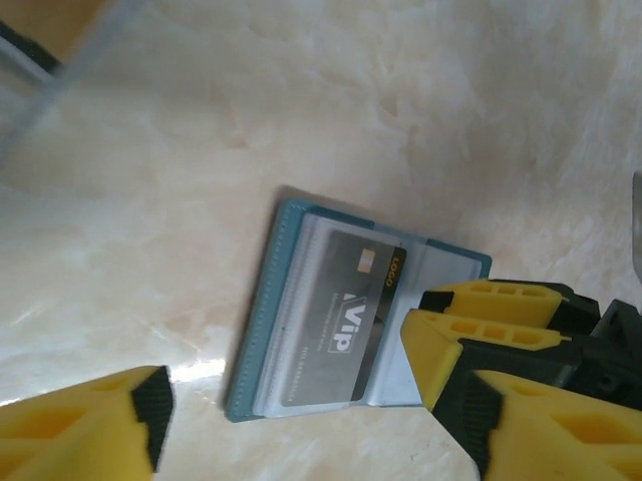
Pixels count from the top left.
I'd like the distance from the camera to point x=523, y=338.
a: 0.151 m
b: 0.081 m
a: 0.151 m

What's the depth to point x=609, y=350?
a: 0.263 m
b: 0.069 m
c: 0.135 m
c: 0.135 m

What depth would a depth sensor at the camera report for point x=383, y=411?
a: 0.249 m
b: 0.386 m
a: 0.249 m

